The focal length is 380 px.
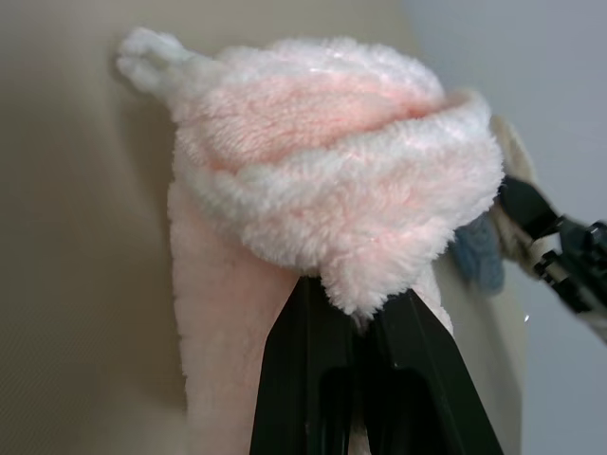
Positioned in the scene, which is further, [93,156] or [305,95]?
[93,156]

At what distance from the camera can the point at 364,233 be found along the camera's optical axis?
6.4 centimetres

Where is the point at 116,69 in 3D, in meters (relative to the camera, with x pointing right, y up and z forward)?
(-0.064, 0.055, 0.127)

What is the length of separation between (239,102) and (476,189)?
0.050m

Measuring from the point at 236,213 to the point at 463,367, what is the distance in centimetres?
4.8

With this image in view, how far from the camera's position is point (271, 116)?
76 mm

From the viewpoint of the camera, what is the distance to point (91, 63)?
12.0cm

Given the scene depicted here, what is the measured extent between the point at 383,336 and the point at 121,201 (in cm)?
8.9

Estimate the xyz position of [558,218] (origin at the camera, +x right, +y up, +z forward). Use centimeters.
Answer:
(19.8, 0.8, 28.8)

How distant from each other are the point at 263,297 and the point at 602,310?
284 millimetres

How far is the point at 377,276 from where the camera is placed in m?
0.064

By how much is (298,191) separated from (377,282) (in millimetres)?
21

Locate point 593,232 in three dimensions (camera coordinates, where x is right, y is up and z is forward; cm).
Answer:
(21.1, -0.3, 26.9)

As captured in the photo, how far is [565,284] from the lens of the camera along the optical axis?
27.0cm

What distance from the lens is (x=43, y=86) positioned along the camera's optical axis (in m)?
0.107

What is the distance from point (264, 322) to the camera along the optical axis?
85 millimetres

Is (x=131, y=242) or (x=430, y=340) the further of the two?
(x=131, y=242)

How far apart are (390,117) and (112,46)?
10.5 cm

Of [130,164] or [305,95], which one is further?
[130,164]

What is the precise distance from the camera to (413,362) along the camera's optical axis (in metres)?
0.060

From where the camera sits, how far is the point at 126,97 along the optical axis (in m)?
0.127
